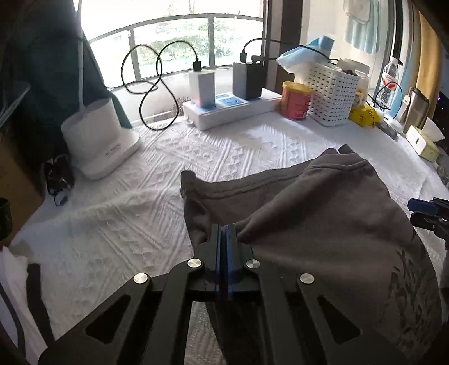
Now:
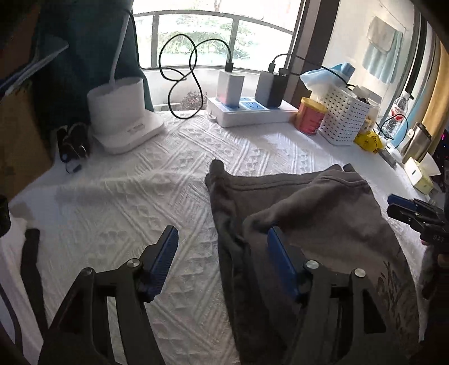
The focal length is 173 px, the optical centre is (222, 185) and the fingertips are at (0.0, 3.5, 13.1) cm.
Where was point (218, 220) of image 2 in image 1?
[195, 236]
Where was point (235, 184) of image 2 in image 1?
[213, 192]
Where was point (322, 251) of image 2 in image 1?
[319, 251]
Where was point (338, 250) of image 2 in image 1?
[339, 247]
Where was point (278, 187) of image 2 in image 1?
[264, 186]
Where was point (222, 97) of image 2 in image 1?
[196, 99]
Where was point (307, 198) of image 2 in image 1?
[296, 194]
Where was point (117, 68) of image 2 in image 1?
[85, 94]
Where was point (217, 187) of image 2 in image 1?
[188, 201]
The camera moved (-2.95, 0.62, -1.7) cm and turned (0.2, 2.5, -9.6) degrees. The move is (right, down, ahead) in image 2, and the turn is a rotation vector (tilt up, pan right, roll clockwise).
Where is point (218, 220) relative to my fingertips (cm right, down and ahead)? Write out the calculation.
In image 1: (195, 236)
Lens distortion: small
Corrected for the turn = (195, 236) rotated by (-0.2, -2.5, 9.6) degrees = (179, 231)
Disparity in x = 179 - 218 = -39 px
Pixels from centre = 179 - 222 = -43 px
Depth = (focal length * move right - pixels from centre * move ahead) / disparity = (173 * (-2.95) - (-43) * (-1.7)) / (-39) = (-510.35 - 73.1) / (-39) = -583.45 / (-39) = 15.0 cm
Right of the camera = (x - centre x) * depth / focal length = (218 - 222) * 15.0 / 173 = -0.3 cm
Down from the camera = (y - centre y) * depth / focal length = (220 - 185) * 15.0 / 173 = 3.0 cm
From the fingertips = (right, down, depth) - fingertips = (-0.3, 3.0, 15.0) - (0.0, 3.5, 13.1) = (-0.3, -0.5, 1.9) cm
Between the fingers? no
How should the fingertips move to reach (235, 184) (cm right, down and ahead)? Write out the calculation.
In image 1: (213, 192)
Lens distortion: small
Corrected for the turn = (213, 192) rotated by (-0.2, -2.5, 9.6) degrees = (204, 190)
Disparity in x = 204 - 235 = -31 px
Pixels from centre = 204 - 222 = -18 px
Depth = (focal length * move right - pixels from centre * move ahead) / disparity = (173 * (-2.95) - (-18) * (-1.7)) / (-31) = (-510.35 - 30.6) / (-31) = -540.95 / (-31) = 17.5 cm
Right of the camera = (x - centre x) * depth / focal length = (235 - 222) * 17.5 / 173 = 1.3 cm
Down from the camera = (y - centre y) * depth / focal length = (184 - 185) * 17.5 / 173 = -0.1 cm
From the fingertips = (right, down, depth) - fingertips = (1.3, -0.1, 17.5) - (0.0, 3.5, 13.1) = (1.3, -3.6, 4.4) cm
Between the fingers? no
